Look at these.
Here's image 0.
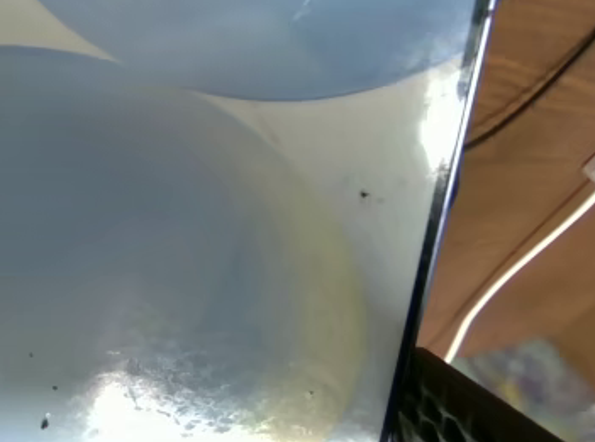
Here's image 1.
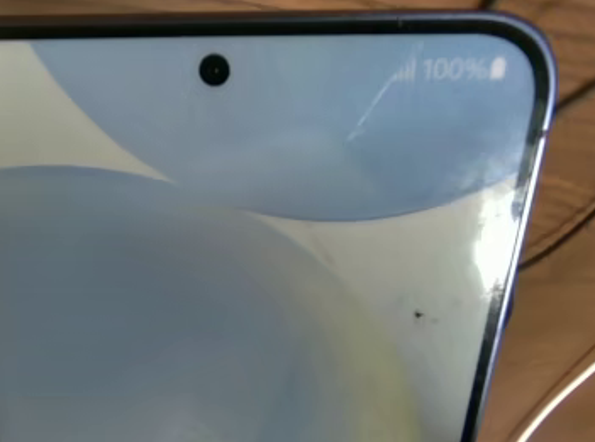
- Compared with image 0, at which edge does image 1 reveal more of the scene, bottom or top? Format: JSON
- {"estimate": "top"}
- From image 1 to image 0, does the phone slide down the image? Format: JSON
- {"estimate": "no"}
